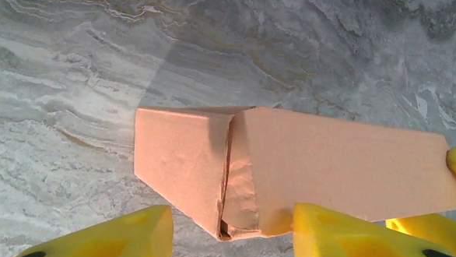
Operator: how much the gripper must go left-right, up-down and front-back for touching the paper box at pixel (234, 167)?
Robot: right 2 millimetres, up 10 millimetres and forward 14 millimetres
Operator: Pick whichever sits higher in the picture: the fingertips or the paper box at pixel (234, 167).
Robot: the paper box at pixel (234, 167)
